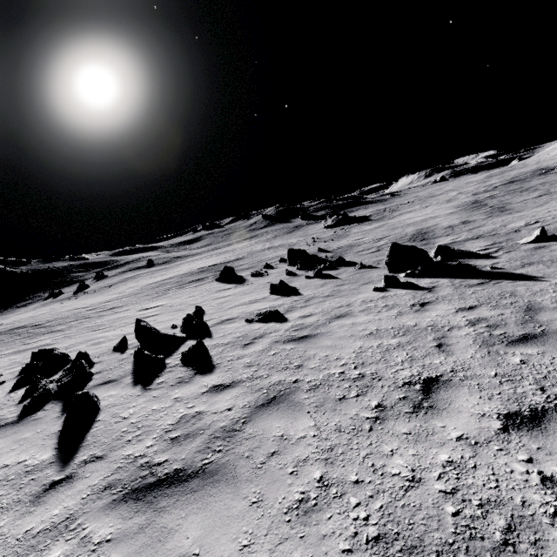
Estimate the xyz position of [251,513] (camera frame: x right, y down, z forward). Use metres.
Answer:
(-0.23, 2.08, 2.46)

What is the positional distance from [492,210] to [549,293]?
22107mm

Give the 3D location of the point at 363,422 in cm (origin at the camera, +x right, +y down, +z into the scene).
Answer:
(103, 174, 337)

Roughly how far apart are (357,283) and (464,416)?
8951mm

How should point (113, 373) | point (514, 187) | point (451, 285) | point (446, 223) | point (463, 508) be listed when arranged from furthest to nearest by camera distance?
point (514, 187) > point (446, 223) > point (451, 285) > point (113, 373) > point (463, 508)

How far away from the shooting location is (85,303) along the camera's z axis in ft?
93.7

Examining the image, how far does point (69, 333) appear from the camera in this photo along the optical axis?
1409 centimetres

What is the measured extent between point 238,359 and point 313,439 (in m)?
3.06

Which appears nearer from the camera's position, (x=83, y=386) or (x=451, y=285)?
(x=83, y=386)

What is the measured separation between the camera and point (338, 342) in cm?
595

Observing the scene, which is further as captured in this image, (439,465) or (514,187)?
(514,187)

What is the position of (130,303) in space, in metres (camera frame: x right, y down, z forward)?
(-11.31, 1.89, 21.23)

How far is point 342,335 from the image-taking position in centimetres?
631

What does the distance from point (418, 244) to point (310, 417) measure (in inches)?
673

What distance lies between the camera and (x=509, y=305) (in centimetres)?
630

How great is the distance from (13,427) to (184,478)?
3940 millimetres

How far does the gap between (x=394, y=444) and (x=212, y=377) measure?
3447mm

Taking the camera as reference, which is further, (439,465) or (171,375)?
(171,375)

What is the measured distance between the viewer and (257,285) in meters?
16.7

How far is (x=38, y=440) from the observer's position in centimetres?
421

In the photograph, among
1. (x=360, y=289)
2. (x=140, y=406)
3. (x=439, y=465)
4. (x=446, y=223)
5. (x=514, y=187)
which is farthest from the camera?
(x=514, y=187)

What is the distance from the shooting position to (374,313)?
295 inches

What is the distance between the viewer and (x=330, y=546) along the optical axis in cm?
210
